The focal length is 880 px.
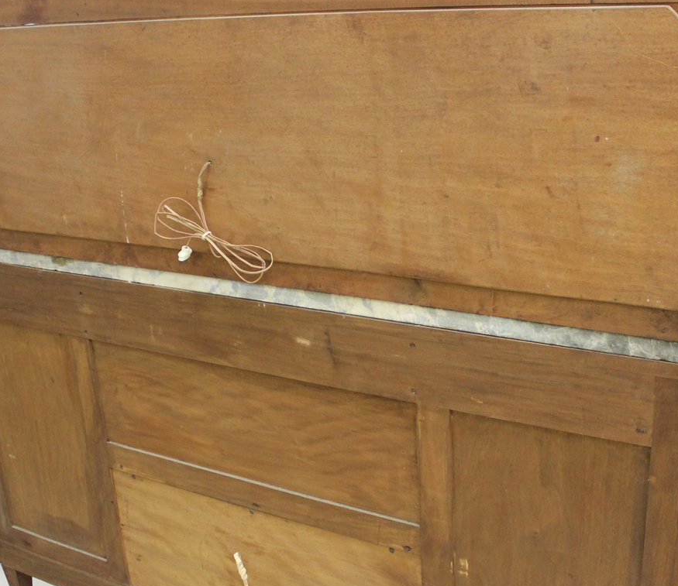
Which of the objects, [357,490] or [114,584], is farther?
[114,584]

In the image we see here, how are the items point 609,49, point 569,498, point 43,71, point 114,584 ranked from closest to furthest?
point 609,49 → point 569,498 → point 43,71 → point 114,584

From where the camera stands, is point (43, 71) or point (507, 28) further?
point (43, 71)

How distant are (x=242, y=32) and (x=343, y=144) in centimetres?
23

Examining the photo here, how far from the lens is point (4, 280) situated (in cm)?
179

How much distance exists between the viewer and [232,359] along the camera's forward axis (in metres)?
1.50

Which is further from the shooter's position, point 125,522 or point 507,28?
point 125,522

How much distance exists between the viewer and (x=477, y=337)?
1234 millimetres

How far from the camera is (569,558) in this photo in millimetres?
1266

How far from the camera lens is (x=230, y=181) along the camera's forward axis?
1.38m

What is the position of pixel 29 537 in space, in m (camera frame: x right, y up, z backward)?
(-0.72, -0.57, -2.01)

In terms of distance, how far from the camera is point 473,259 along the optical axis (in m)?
1.20

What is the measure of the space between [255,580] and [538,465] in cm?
65

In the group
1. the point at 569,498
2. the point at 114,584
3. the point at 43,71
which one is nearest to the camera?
the point at 569,498

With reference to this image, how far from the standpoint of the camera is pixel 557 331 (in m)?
1.18

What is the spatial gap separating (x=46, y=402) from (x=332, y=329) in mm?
795

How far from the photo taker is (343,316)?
1351 mm

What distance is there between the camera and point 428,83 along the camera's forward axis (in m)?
1.16

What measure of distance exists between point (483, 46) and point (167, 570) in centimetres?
121

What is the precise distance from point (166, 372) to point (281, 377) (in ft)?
0.89

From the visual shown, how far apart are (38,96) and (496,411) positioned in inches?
38.4

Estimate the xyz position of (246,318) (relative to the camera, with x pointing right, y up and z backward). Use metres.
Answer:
(-0.15, -0.04, -1.46)

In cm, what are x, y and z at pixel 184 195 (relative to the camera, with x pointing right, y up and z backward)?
(-25, 16, -144)
